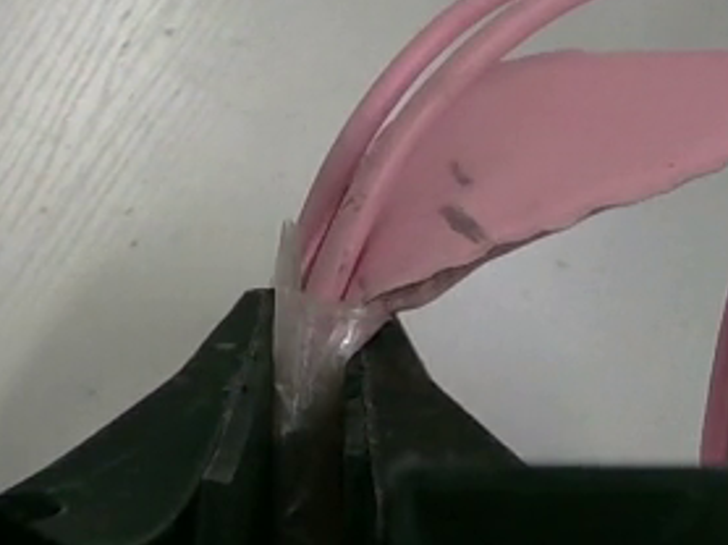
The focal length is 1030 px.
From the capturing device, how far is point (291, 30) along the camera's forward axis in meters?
0.37

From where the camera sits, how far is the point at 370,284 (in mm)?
127

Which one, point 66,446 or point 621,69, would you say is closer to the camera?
point 621,69

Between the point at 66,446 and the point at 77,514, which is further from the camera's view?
the point at 66,446

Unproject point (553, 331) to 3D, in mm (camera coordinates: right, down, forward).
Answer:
(75, 23, 409)

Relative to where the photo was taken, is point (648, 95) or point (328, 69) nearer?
point (648, 95)

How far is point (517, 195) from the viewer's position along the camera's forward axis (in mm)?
131

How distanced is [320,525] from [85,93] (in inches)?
9.96

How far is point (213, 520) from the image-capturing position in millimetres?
79

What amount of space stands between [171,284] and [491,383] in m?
0.13

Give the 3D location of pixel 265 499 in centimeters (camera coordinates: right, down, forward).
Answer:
(-1.1, 2.5, 11.7)

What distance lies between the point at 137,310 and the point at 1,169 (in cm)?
6.3

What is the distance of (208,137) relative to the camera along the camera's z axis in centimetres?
35.5

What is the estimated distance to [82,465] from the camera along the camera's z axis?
0.09 meters

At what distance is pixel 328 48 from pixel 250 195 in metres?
0.06

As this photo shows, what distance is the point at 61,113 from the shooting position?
1.096 feet

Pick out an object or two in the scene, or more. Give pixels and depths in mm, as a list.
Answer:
- thin headband [559, 129]: 137 mm

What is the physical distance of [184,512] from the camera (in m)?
0.07
